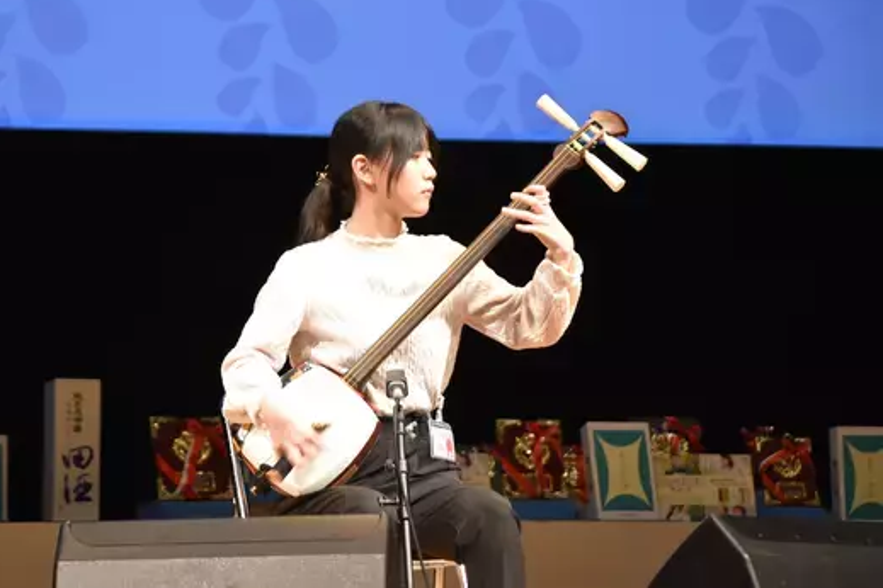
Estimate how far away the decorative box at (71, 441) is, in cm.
1205.6
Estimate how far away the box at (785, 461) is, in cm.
1257.2
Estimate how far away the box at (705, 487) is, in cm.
1252.3
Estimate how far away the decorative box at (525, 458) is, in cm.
1237.3
